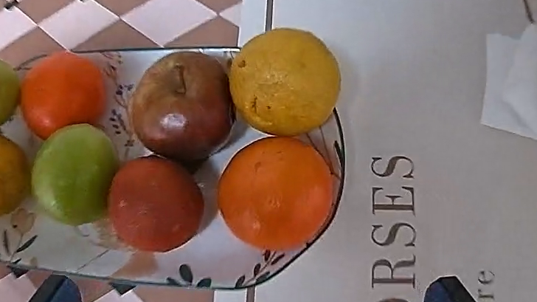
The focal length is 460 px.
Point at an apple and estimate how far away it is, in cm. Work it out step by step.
Location: (181, 108)
Endpoints: (134, 89), (233, 120)
Apparent size = sqrt((233 - 134)^2 + (120 - 89)^2) = 104 px
Actual size: about 6.1 cm
Distance from the camera = focal length * actual size / apparent size = 460 * 6.1 / 104 = 27.0 cm
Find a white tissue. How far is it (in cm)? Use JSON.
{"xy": [521, 67], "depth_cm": 28.0}
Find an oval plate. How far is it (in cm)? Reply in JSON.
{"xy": [26, 241], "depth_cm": 28.0}
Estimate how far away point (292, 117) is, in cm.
24.1
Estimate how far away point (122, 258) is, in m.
0.27
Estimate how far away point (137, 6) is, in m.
0.36
